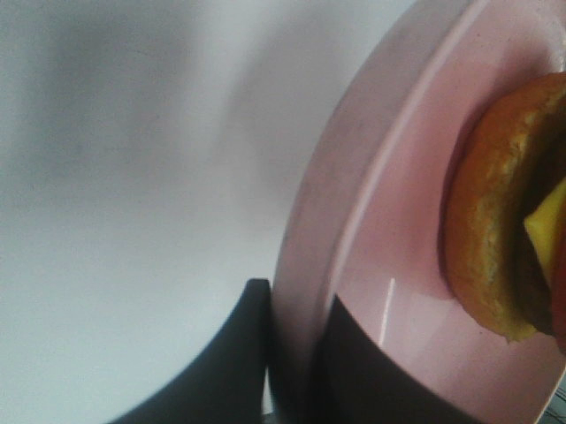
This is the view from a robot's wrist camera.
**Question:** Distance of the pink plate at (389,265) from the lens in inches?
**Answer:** 5.9

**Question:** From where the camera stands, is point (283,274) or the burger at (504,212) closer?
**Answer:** point (283,274)

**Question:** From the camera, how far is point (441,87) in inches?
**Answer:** 5.5

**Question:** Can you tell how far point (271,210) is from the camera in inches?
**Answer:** 8.7

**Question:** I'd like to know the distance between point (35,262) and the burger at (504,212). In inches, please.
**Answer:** 6.4

